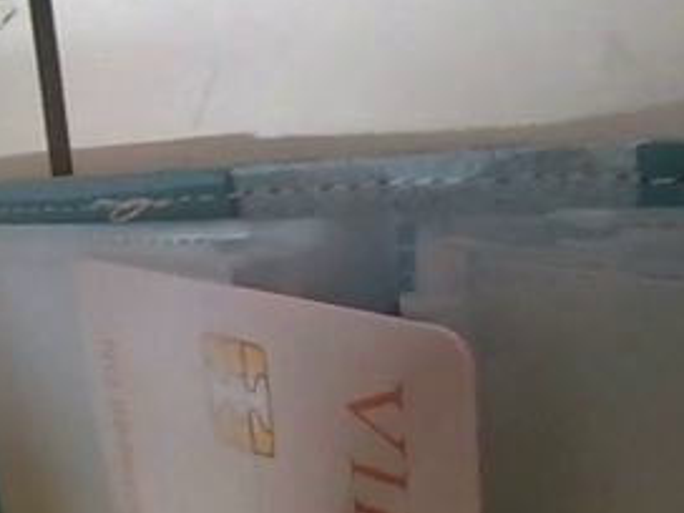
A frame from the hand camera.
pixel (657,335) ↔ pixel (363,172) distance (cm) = 3.2
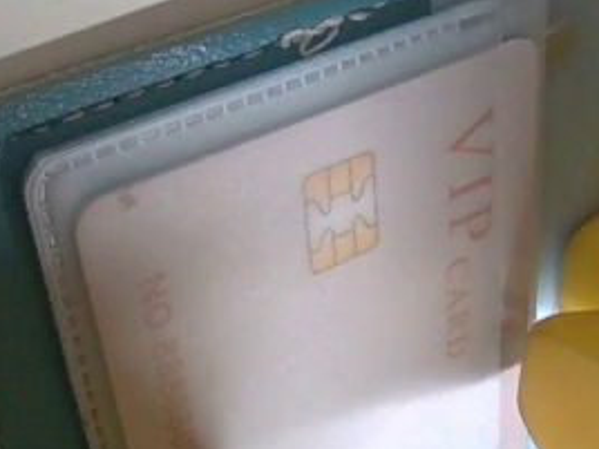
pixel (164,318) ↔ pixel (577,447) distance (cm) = 5.1
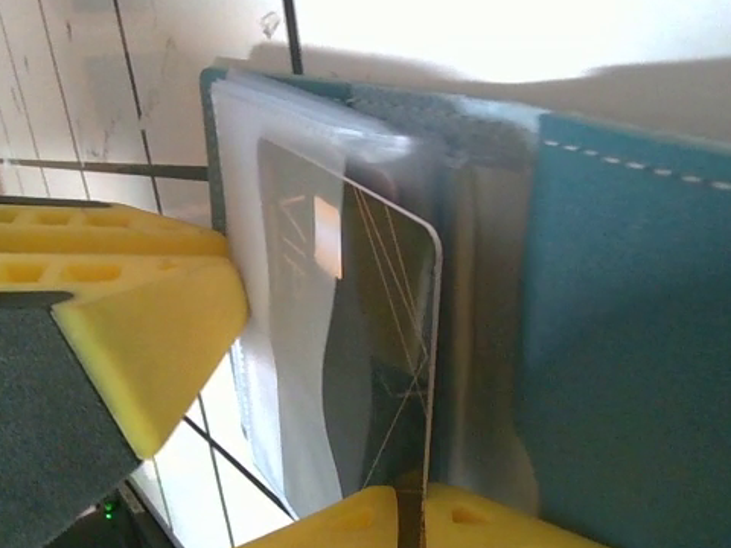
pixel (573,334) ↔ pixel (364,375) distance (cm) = 4.0
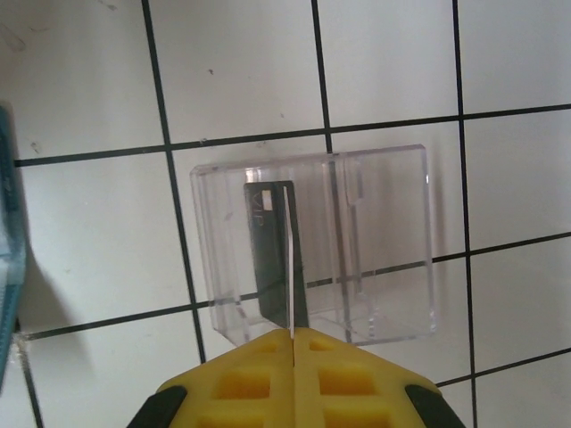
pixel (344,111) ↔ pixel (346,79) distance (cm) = 2.0
